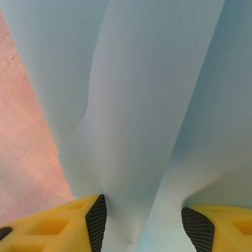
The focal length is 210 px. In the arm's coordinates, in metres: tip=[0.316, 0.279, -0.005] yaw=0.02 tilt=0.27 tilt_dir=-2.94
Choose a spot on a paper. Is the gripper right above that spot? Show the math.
Paper: pixel (149, 105)
Where the gripper would land: (150, 204)
Offset right in the picture ≈ 0.001 m
Offset up in the picture ≈ 0.050 m
Picture right, in the arm's axes = (cos(yaw), sin(yaw)) = (cos(0.02), sin(0.02)) = (1.000, 0.020)
Picture up, in the arm's axes = (-sin(yaw), cos(yaw)) = (-0.020, 1.000)
Move = offset right × picture right + offset up × picture up = 0.001 × (1.000, 0.020) + 0.050 × (-0.020, 1.000) = (0.000, 0.050) m
New position = tip + move = (0.316, 0.279) + (0.000, 0.050) = (0.316, 0.329) m
Length of the move = √(0.000² + 0.050²) = 0.050 m
Lined up (within 0.02 m)? 0.050 ≥ 0.02, so no
